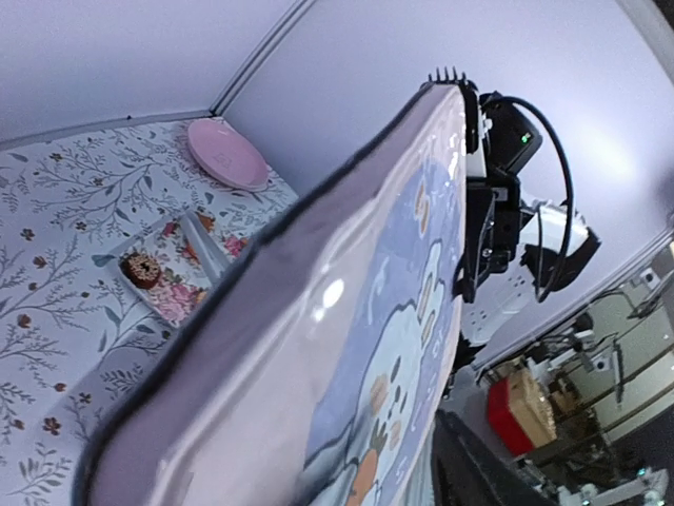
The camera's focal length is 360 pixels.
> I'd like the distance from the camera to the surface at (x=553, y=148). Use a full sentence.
Along the camera's viewing axis, the surface at (x=553, y=148) is 68.9 cm out.
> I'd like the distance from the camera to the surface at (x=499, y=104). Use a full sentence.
Along the camera's viewing axis, the surface at (x=499, y=104) is 27.1 cm out.
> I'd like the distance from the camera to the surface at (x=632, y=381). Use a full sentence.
Along the camera's viewing axis, the surface at (x=632, y=381) is 341.4 cm out.
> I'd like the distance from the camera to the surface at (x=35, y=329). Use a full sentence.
Along the camera's viewing axis, the surface at (x=35, y=329) is 25.8 cm out.
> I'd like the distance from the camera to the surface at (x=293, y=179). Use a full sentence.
Along the camera's viewing axis, the surface at (x=293, y=179) is 88.9 cm out.
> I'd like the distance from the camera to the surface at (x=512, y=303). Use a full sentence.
Along the camera's viewing axis, the surface at (x=512, y=303) is 57.5 cm out.
